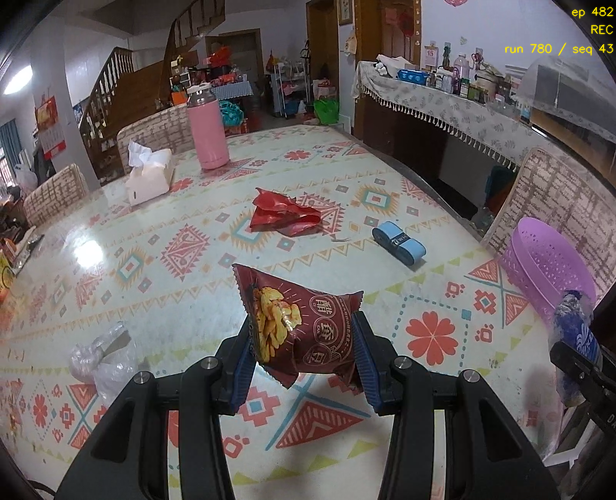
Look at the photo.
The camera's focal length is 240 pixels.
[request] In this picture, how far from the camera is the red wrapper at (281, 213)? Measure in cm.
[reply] 28.9cm
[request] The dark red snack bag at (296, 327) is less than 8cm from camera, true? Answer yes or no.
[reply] No
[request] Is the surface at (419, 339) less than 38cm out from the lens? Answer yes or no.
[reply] Yes
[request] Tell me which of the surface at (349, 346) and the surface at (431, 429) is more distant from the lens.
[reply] The surface at (349, 346)
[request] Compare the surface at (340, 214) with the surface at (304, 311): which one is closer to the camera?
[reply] The surface at (304, 311)
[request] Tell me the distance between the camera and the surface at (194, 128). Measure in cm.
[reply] 37.5cm
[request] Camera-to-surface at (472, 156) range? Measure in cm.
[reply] 124.9cm
